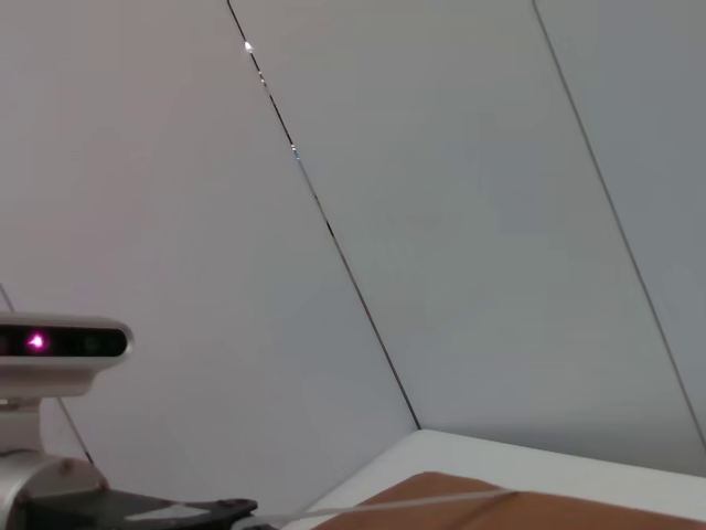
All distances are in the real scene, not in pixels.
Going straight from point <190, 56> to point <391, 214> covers 34.2 centimeters.
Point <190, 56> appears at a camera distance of 90.0 centimeters.
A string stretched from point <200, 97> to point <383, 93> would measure 25.7 centimeters.
